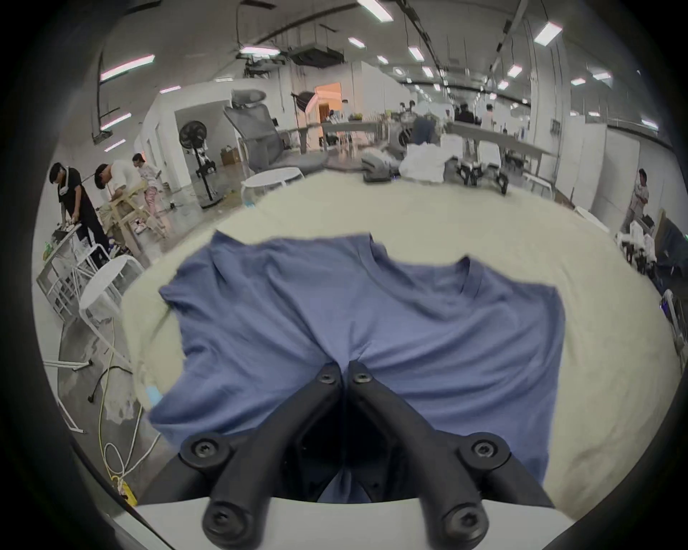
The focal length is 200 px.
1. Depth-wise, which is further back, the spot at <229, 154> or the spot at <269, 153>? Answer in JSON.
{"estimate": "spot at <229, 154>"}
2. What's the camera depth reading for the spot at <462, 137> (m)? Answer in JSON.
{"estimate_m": 1.55}
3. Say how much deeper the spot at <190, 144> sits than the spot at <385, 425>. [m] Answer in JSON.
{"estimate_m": 1.49}
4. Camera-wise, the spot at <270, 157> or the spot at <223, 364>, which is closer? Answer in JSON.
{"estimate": "spot at <223, 364>"}
